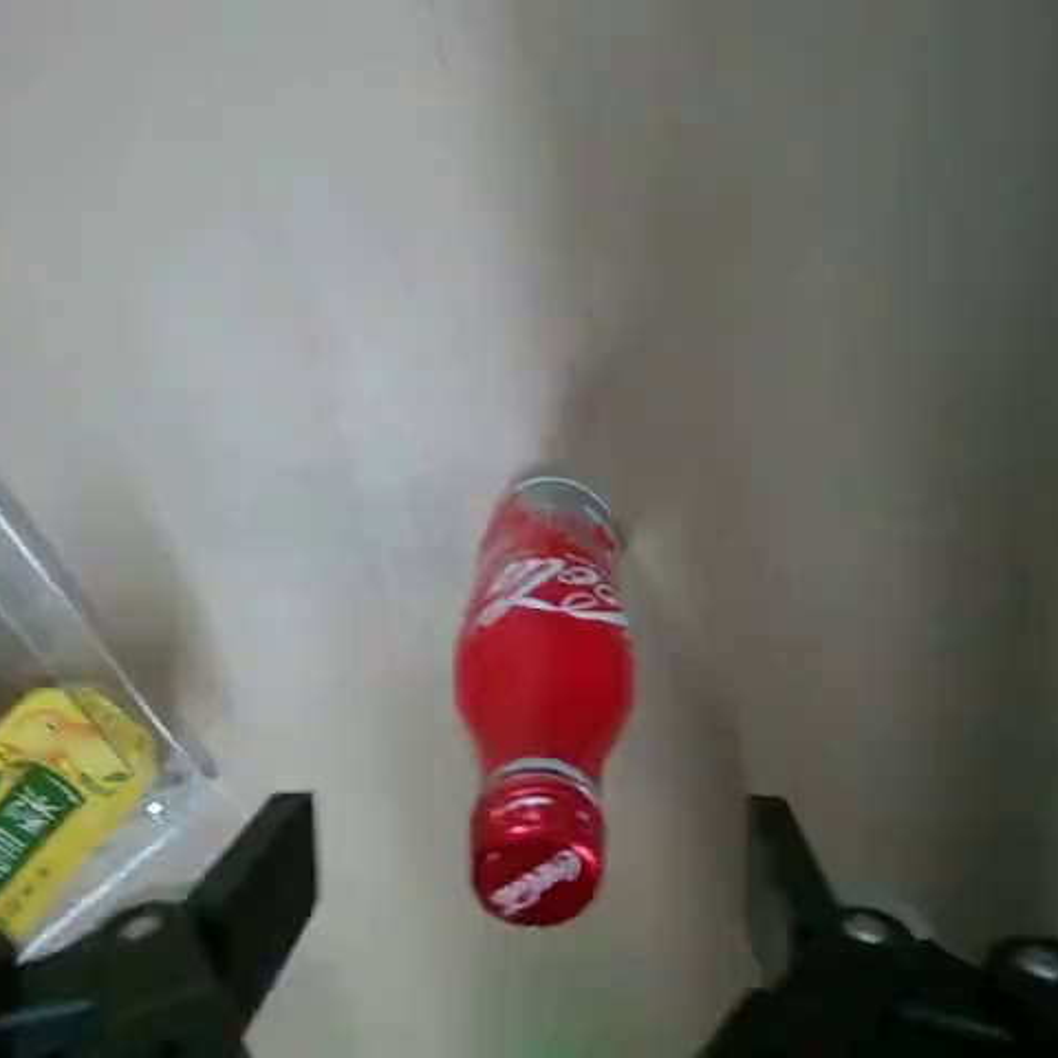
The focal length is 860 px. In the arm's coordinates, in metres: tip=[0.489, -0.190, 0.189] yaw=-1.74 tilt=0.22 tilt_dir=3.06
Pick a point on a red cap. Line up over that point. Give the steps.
Red cap: at (538, 849)
Going straight down, the gripper lands at: (546, 634)
Offset right in the picture ≈ 0.000 m
Offset up in the picture ≈ -0.018 m
Picture right, in the arm's axes = (cos(yaw), sin(yaw)) = (cos(-1.74), sin(-1.74)) = (-0.168, -0.986)
Picture up, in the arm's axes = (-sin(yaw), cos(yaw)) = (0.986, -0.168)
Move = offset right × picture right + offset up × picture up = 0.000 × (-0.168, -0.986) + (-0.018) × (0.986, -0.168) = (-0.018, 0.003) m
New position = tip + move = (0.489, -0.190) + (-0.018, 0.003) = (0.471, -0.187) m
Length of the move = √((-0.018)² + 0.003²) = 0.018 m
Lined up before moving (within 0.02 m)? 0.018 < 0.02, so yes
